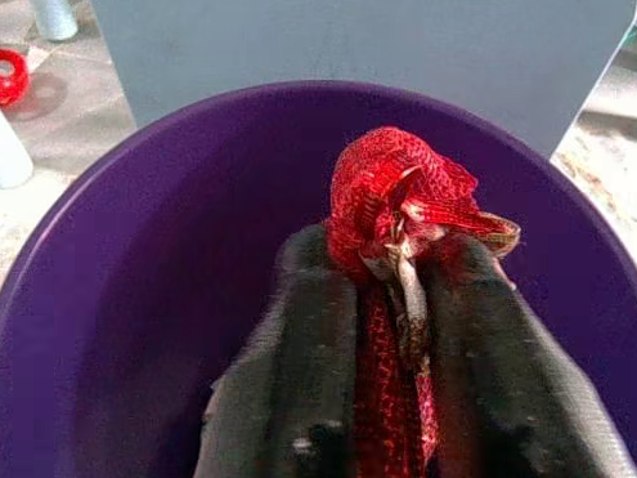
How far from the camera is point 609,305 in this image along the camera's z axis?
24.6 cm

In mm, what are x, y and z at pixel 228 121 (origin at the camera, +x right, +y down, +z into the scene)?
(-49, -64, 286)

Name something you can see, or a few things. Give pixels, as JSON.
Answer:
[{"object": "crumpled red net", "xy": [394, 192]}]

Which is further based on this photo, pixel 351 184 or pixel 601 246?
pixel 601 246

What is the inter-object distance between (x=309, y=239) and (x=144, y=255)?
22.6 centimetres

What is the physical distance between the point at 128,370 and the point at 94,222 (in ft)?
0.302

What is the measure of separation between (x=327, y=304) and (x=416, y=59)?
33.0cm

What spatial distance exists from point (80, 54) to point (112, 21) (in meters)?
0.949

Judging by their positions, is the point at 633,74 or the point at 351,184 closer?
the point at 351,184

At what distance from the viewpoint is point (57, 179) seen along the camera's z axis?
991 millimetres

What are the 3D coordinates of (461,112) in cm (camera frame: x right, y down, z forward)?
(8.0, -7.1, 28.6)

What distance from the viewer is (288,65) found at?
0.371 metres

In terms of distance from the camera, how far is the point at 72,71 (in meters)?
1.146

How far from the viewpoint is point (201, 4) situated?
0.341 m

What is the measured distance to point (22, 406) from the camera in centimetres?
20.6

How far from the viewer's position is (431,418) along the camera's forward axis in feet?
0.248

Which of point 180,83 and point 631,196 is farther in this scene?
point 631,196

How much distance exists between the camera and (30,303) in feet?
0.711
